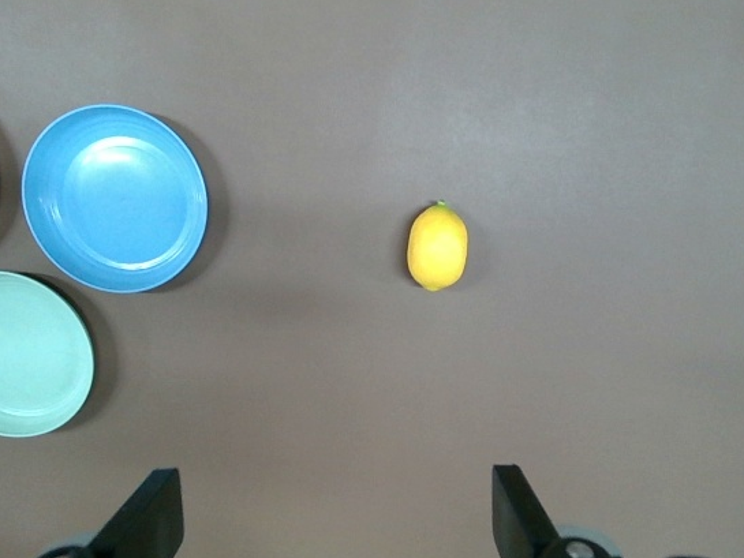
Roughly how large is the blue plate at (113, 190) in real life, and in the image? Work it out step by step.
True size ≈ 19.6 cm
Edges: (114, 105), (114, 291)
Apparent size = 291 - 105 = 186 px
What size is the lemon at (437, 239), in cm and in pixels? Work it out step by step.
True size ≈ 8.9 cm
Edges: (437, 202), (437, 289)
Apparent size = 289 - 202 = 87 px
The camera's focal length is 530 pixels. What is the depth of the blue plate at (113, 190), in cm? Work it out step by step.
Depth = focal length × true size / apparent size = 530 × 19.6 / 186 = 55.8 cm
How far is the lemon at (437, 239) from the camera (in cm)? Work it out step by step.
Depth = focal length × true size / apparent size = 530 × 8.9 / 87 = 54.2 cm
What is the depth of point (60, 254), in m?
0.573
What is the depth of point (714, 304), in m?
0.587
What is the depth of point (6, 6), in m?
0.544
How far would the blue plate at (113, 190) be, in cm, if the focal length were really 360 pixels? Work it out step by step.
Depth = focal length × true size / apparent size = 360 × 19.6 / 186 = 37.9 cm
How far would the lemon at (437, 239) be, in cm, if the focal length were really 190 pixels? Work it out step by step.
Depth = focal length × true size / apparent size = 190 × 8.9 / 87 = 19.4 cm
